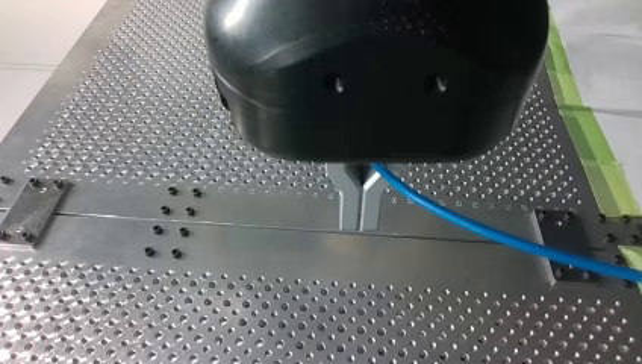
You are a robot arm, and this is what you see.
- distance camera the smooth strip located at <250, 235>
In centimetres, please. Leave out the unit.
= 53.5
- Camera-to-spot at <436, 246> range? In centimetres, please. Leave out the unit.
= 53.0
- Give me the depth of the spot at <232, 261>. In centimetres, please. Leave out the unit.
= 51.1
- how much behind the spot at <211, 340> is the spot at <150, 225>
In centimetres, please. Leave out the unit.
= 8.9
- please estimate depth for the spot at <140, 313>
In centimetres, please. Leave out the unit.
= 46.9
